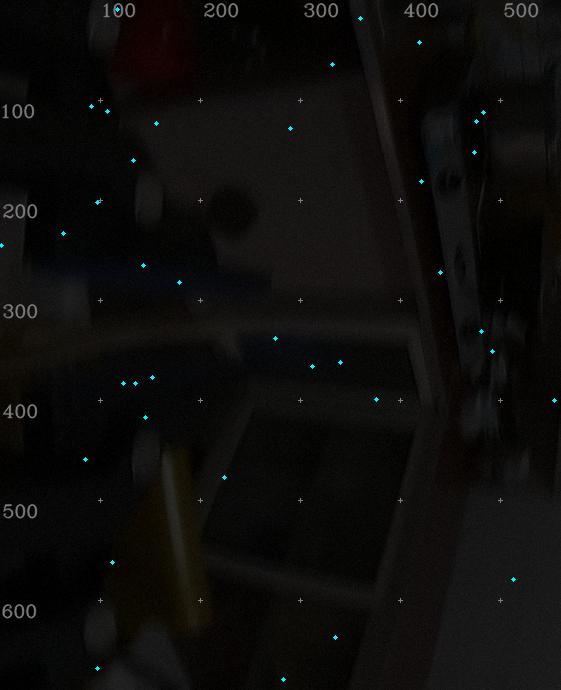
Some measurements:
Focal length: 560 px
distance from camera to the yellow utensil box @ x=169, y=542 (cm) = 20
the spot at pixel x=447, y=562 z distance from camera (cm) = 157
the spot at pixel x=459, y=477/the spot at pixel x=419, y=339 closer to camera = spot at pixel x=419, y=339
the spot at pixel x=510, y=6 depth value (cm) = 105
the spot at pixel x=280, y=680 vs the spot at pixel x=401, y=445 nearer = spot at pixel x=280, y=680
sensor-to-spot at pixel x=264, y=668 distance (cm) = 117
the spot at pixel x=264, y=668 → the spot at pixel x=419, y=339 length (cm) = 87
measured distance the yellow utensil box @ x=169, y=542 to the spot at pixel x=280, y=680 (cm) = 117
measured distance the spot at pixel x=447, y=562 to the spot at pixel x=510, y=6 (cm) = 155
